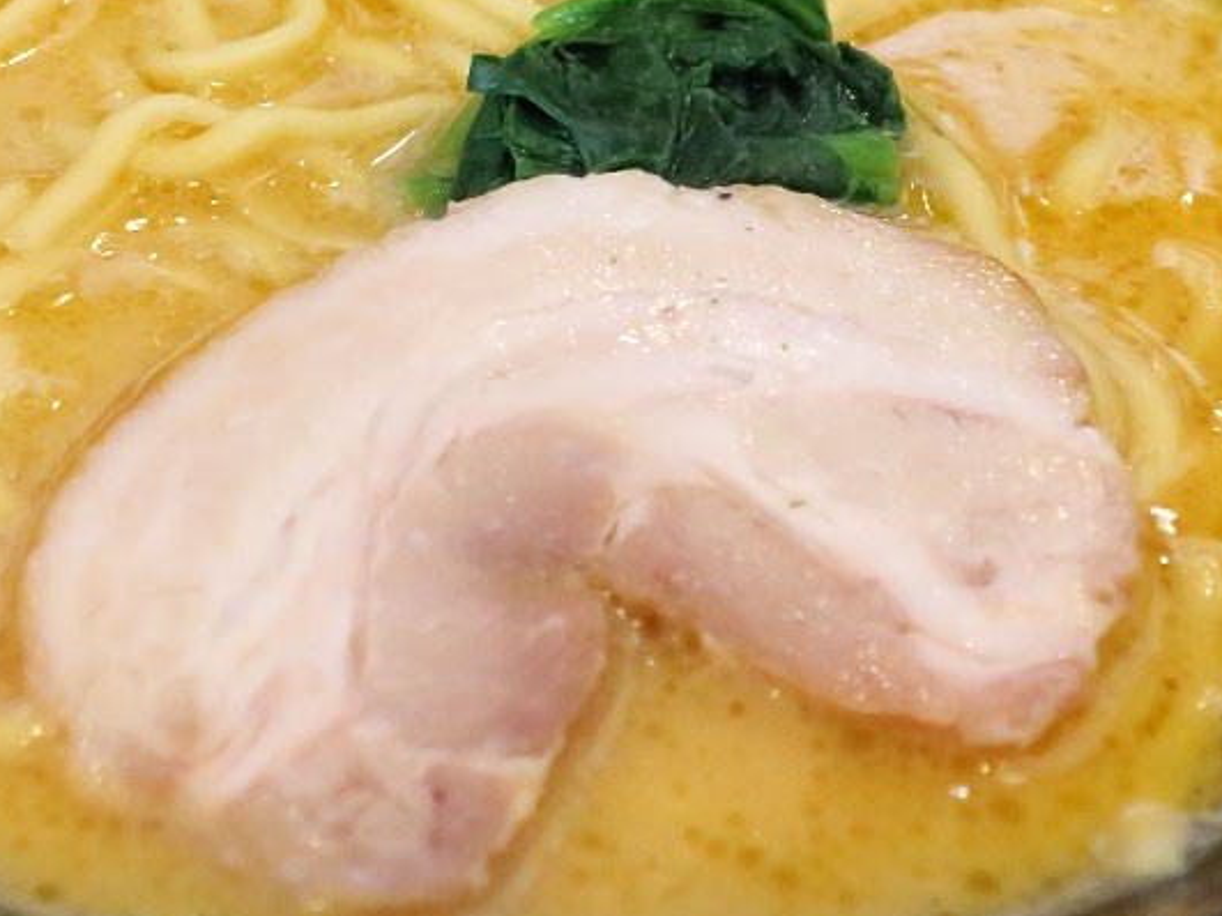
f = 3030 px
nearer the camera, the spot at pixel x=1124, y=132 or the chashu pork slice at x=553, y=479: chashu pork slice at x=553, y=479
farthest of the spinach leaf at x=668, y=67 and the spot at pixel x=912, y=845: spinach leaf at x=668, y=67
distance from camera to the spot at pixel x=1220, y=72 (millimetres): 287
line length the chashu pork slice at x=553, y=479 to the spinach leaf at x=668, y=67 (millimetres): 53
